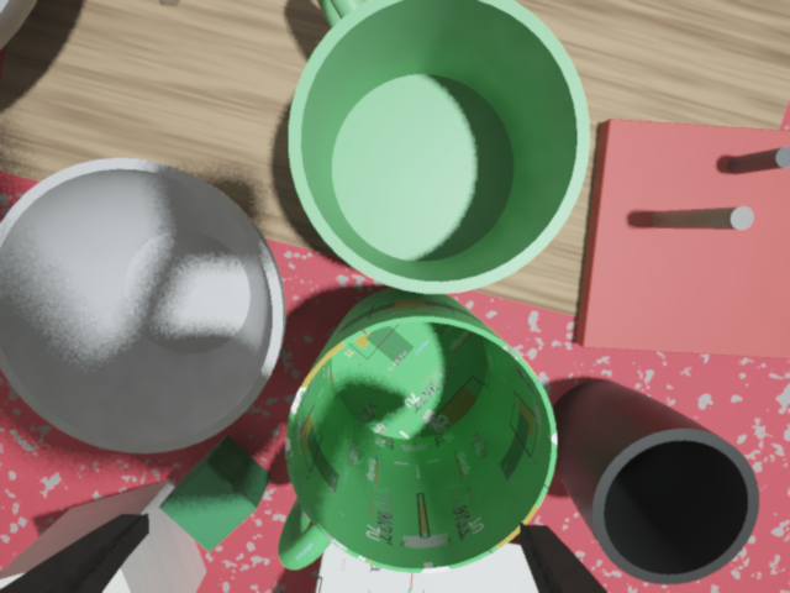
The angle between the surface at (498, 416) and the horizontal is 88 degrees.
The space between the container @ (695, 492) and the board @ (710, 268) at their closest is 0.02 m.
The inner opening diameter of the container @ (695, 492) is 0.06 m.
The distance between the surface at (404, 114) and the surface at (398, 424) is 0.15 m.
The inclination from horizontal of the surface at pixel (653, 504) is 86 degrees.
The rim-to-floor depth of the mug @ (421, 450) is 0.09 m.
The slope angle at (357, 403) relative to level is 0 degrees.
